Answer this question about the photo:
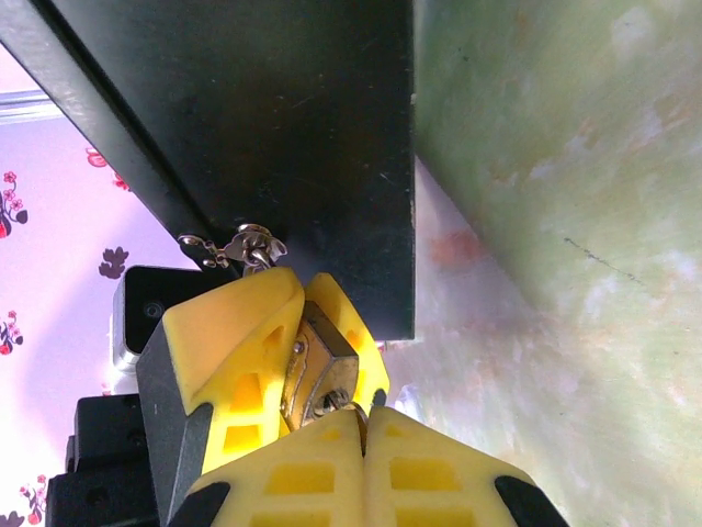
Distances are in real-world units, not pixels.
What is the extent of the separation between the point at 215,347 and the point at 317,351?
0.03 metres

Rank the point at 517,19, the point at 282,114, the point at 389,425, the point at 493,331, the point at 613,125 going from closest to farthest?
the point at 389,425 → the point at 282,114 → the point at 613,125 → the point at 517,19 → the point at 493,331

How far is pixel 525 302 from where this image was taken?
20.1 cm

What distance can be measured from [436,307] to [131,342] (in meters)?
0.22

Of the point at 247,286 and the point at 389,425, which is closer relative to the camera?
the point at 389,425

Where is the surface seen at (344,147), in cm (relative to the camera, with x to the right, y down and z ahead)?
(-0.2, -3.1, 11.2)

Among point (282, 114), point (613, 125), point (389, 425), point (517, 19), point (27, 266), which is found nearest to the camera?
point (389, 425)

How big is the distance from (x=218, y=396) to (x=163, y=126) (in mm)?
67

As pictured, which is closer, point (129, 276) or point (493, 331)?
point (129, 276)

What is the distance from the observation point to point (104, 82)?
3.71 inches

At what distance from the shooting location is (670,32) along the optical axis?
0.358ft

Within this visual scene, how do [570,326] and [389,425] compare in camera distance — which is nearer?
[389,425]

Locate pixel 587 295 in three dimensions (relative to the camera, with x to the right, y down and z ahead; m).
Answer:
(0.087, 0.012, 0.158)

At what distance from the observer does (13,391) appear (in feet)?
2.22

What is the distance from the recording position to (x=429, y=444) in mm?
74

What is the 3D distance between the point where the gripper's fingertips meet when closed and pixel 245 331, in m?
0.04

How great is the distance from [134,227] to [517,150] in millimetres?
722

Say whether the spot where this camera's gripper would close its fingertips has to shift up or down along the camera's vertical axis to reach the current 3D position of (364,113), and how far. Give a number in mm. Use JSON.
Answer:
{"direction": "up", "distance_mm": 73}

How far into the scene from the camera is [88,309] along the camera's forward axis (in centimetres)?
71.2

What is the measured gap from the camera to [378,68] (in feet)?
0.30

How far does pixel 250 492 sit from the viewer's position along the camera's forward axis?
61 mm

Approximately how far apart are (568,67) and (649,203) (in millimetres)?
56

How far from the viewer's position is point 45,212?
73.0cm

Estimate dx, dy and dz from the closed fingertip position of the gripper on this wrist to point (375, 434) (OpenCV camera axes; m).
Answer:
(0.002, -0.005, -0.015)

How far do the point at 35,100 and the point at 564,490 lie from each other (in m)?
0.93

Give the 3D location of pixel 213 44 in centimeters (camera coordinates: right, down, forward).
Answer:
(-2.9, -4.5, 8.8)

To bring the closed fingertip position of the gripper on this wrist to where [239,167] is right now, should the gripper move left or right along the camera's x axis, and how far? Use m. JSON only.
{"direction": "left", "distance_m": 0.033}
